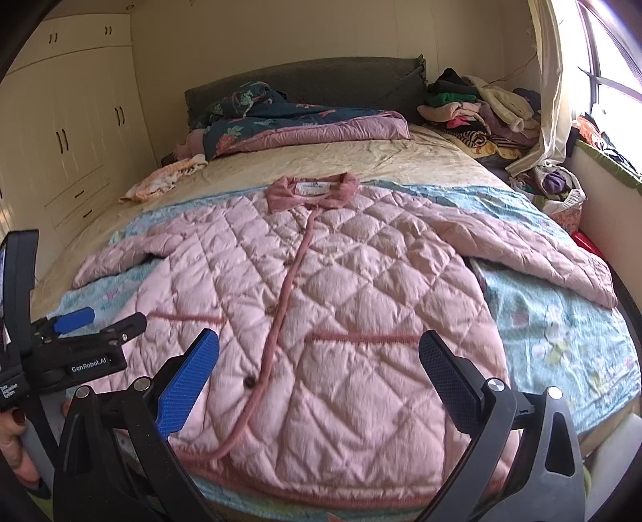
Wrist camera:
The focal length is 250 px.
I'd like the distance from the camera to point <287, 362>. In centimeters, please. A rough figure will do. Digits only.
24
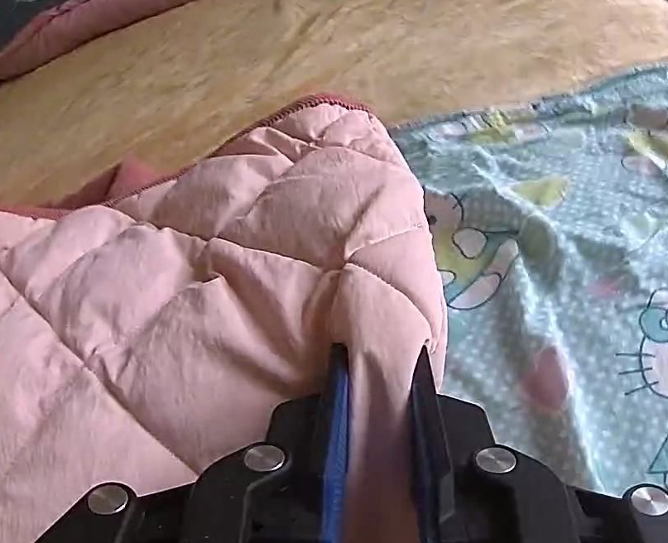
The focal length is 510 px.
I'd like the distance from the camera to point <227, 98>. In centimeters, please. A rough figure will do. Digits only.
50
